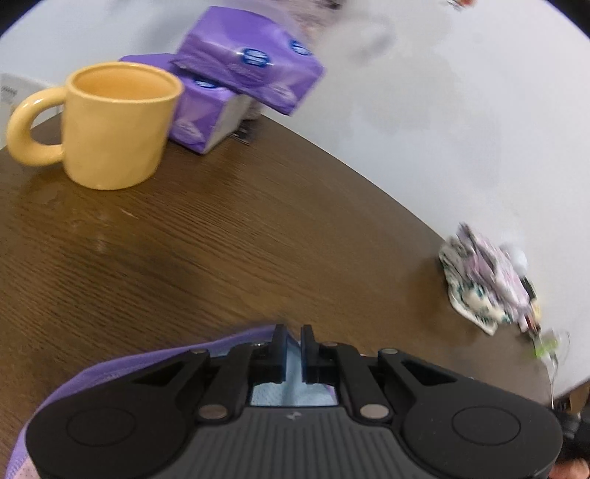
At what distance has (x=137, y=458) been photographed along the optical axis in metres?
0.038

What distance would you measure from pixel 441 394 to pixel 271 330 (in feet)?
0.438

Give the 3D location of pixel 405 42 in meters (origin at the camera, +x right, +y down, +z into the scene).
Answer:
(0.179, -0.365, 0.307)

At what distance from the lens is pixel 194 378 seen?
0.247 ft

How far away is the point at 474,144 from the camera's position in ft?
1.314

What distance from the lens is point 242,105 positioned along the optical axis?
0.879 ft

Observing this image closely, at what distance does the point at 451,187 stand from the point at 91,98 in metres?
0.574

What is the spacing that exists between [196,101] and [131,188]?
0.099 metres

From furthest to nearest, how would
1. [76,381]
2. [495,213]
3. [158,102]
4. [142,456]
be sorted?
[495,213], [158,102], [76,381], [142,456]

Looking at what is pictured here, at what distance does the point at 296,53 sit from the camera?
0.203 meters

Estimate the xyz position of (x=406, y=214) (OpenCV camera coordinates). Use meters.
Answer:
(0.207, -0.097, 0.478)

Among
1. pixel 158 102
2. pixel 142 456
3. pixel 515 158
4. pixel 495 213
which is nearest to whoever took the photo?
pixel 142 456

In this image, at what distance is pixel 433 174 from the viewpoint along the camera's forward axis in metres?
0.462

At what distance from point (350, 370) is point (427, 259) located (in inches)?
15.23

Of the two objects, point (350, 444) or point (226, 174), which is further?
point (226, 174)

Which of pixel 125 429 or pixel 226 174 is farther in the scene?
pixel 226 174

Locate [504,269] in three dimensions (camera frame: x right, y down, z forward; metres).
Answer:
(0.346, 0.005, 0.358)

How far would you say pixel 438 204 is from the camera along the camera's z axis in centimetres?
50.3

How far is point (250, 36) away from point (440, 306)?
39.9 cm

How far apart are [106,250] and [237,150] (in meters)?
0.205

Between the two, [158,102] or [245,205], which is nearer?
[158,102]

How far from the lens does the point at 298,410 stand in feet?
0.199

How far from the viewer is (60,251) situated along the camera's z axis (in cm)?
12.6
